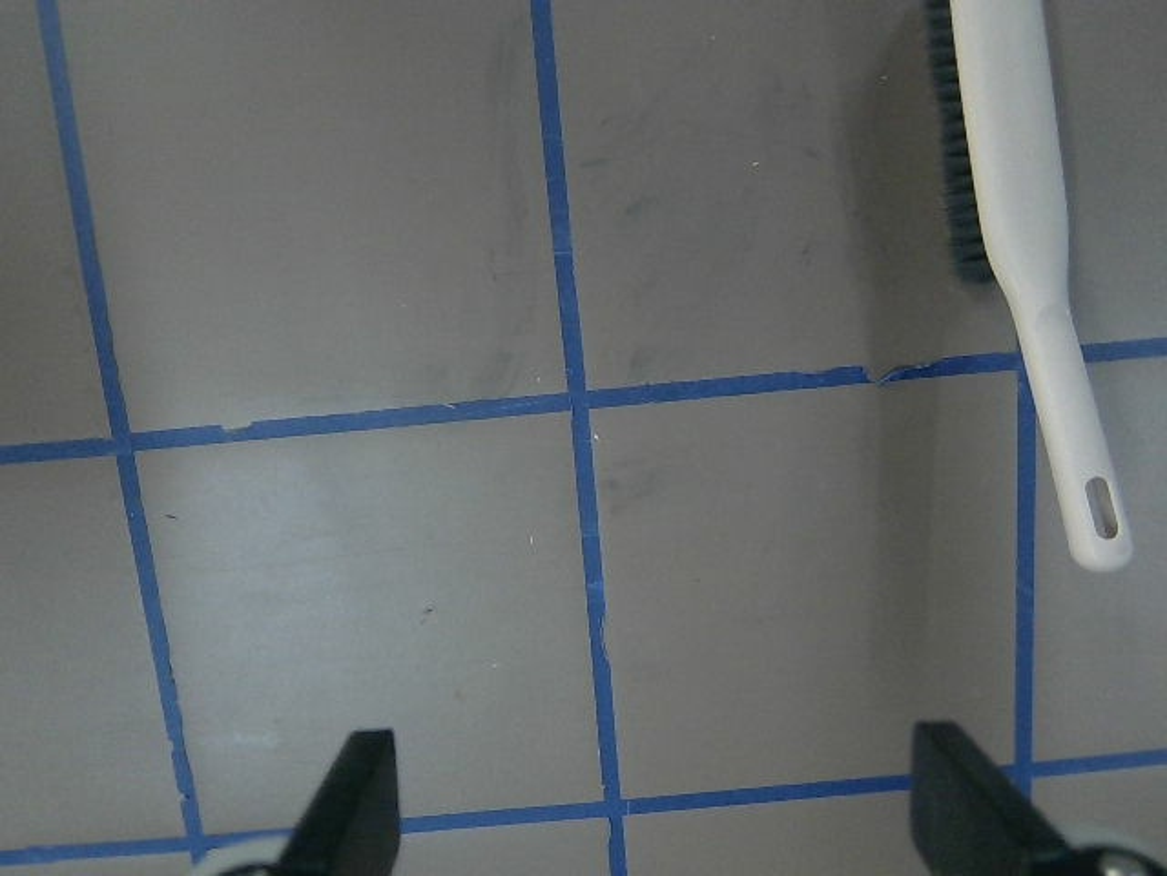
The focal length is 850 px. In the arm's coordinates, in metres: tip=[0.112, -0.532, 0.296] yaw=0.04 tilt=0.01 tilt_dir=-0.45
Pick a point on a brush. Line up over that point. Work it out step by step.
Brush: pixel (987, 44)
Where the gripper would land: (608, 488)
Offset right in the picture ≈ 0.170 m
Offset up in the picture ≈ 0.203 m
Picture right, in the arm's axes = (cos(yaw), sin(yaw)) = (cos(0.04), sin(0.04)) = (0.999, 0.040)
Picture up, in the arm's axes = (-sin(yaw), cos(yaw)) = (-0.040, 0.999)
Move = offset right * picture right + offset up * picture up = 0.170 * (0.999, 0.040) + 0.203 * (-0.040, 0.999) = (0.162, 0.210) m
New position = tip + move = (0.112, -0.532) + (0.162, 0.210) = (0.274, -0.322) m
Length of the move = sqrt(0.162^2 + 0.210^2) = 0.265 m
Lined up already (within 0.02 m)? 0.265 >= 0.02, so no
